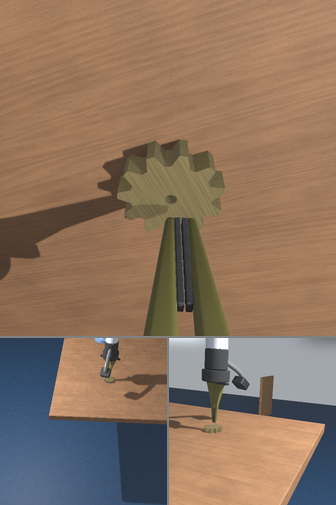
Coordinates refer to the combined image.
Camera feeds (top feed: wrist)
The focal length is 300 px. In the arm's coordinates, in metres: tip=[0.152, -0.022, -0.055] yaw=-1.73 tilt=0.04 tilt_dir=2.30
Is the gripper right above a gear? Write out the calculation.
Gear: pixel (173, 181)
Where the gripper would land: (180, 201)
Error right in the picture ≈ -0.004 m
Error up in the picture ≈ 0.012 m
Picture right, in the arm's axes = (cos(yaw), sin(yaw)) = (cos(-1.73), sin(-1.73)) = (-0.159, -0.987)
Picture up, in the arm's axes = (-sin(yaw), cos(yaw)) = (0.987, -0.159)
Move = error right · picture right + error up · picture up = -0.004 · (-0.159, -0.987) + 0.012 · (0.987, -0.159) = (0.012, 0.002) m
New position = tip + move = (0.152, -0.022) + (0.012, 0.002) = (0.164, -0.020) m
Distance to move = √(0.012² + 0.002²) = 0.012 m
Lined up (within 0.02 m)? 0.012 < 0.02, so yes
